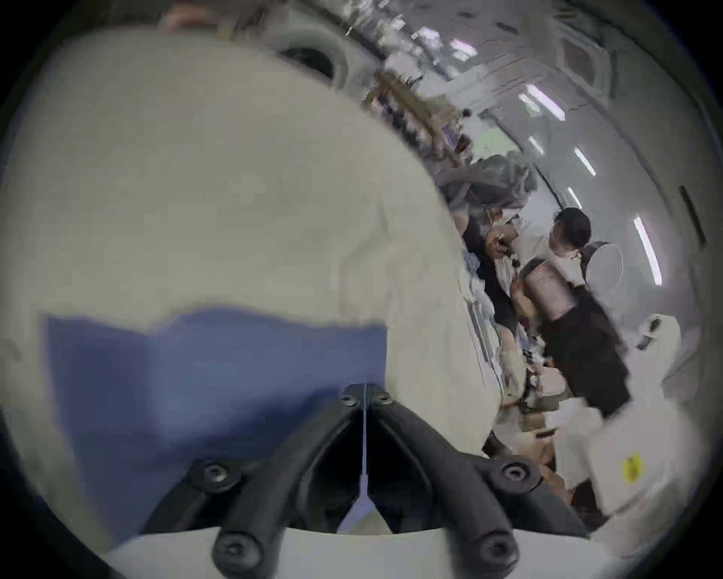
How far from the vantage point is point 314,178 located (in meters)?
0.253

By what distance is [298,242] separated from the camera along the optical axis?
0.654ft

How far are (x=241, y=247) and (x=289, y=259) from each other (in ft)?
0.150

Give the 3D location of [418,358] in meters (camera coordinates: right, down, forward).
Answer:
(0.076, 0.091, 0.272)

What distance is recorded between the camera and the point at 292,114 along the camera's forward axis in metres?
0.279

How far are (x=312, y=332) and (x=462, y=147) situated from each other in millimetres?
2282

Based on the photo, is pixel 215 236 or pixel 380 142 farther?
pixel 380 142

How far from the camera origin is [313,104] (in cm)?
35.9

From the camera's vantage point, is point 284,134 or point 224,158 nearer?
point 224,158

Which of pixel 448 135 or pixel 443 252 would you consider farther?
pixel 448 135

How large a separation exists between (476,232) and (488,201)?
0.443 metres

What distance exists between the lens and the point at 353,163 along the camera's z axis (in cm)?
35.8

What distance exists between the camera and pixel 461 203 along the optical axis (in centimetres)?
126.3

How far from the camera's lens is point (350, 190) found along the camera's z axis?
30.7 centimetres

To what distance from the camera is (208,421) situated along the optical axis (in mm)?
90

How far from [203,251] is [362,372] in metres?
0.170

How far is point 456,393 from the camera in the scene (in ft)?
1.015

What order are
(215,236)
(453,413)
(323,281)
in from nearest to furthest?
(215,236) → (323,281) → (453,413)

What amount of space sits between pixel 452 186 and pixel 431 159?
35.5 centimetres

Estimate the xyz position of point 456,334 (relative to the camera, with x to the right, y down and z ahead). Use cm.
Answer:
(18.5, 8.6, 38.9)

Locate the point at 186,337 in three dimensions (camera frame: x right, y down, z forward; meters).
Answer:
(-0.107, 0.029, 0.102)

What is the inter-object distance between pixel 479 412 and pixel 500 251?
86.4 centimetres

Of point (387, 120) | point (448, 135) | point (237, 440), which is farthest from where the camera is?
point (387, 120)
